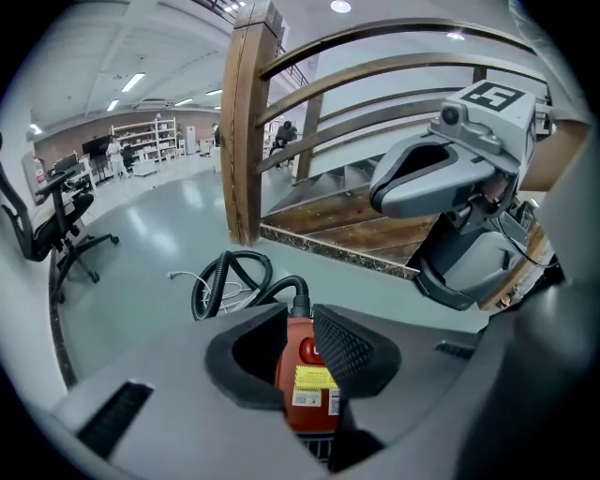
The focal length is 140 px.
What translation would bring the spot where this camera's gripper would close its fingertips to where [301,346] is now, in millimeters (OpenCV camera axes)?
(-7, 83, 37)

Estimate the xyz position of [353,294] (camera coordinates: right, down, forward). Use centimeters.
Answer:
(28.4, 31.6, 69.2)

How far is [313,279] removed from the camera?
2.451 ft

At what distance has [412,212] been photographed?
84 millimetres

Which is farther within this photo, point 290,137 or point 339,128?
point 290,137

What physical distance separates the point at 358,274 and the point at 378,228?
30.4 centimetres

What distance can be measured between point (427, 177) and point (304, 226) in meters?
0.769

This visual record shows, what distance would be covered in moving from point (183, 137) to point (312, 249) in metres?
7.968

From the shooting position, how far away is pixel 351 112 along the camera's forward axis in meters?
1.343

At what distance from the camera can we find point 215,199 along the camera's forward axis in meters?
1.354

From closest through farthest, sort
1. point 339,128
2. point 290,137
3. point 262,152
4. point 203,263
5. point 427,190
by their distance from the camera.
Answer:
point 427,190, point 339,128, point 262,152, point 203,263, point 290,137

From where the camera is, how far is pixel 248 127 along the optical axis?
48.0cm

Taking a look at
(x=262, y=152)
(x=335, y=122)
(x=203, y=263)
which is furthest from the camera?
(x=335, y=122)

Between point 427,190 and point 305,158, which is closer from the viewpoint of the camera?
point 427,190

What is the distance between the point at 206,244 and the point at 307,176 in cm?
158.5

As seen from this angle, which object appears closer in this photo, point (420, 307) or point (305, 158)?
point (420, 307)

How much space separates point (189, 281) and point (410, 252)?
1233 millimetres

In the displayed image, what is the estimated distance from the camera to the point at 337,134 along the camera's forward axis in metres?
0.458

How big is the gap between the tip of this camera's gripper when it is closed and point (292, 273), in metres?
0.672

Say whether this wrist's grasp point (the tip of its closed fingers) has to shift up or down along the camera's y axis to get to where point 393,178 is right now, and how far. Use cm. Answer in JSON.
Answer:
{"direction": "up", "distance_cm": 9.8}

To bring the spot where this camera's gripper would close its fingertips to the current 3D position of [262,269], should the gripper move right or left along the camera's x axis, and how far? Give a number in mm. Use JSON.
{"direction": "left", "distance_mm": 216}

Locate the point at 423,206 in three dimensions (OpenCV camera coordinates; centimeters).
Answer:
(8.4, -2.0, 7.8)

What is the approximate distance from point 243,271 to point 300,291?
0.331 m

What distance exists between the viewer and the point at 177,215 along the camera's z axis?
102.6 centimetres

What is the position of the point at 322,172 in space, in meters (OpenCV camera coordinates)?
(0.313, -0.883, 1.851)

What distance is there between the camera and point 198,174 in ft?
6.924

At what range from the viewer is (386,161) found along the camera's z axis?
0.106 metres
